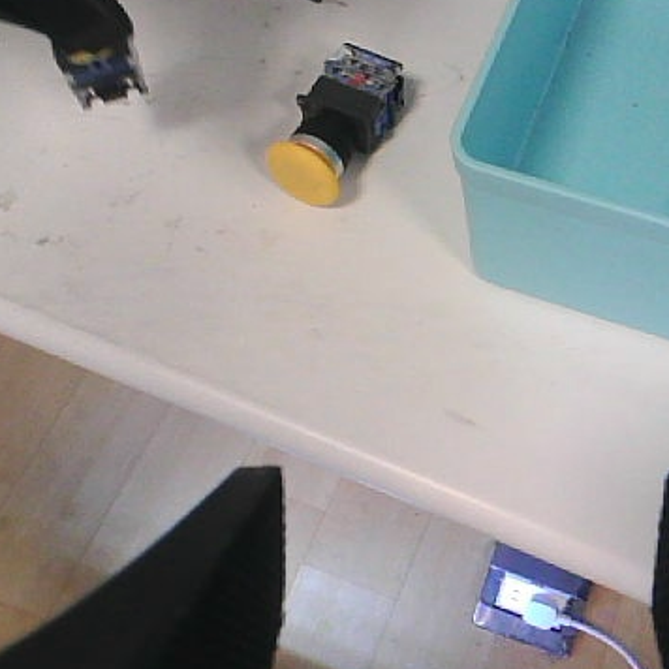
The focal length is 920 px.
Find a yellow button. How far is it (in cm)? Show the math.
Location: (297, 168)
Opposite edges: (270, 150), (338, 196)
Apparent size = sqrt((338 - 270)**2 + (196 - 150)**2) = 82 px
Real size ~ 3.7 cm
Depth = focal length * real size / apparent size = 920 * 3.7 / 82 = 41.5 cm
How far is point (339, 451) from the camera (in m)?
0.39
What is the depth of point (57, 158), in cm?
44.4
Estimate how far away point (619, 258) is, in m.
0.36
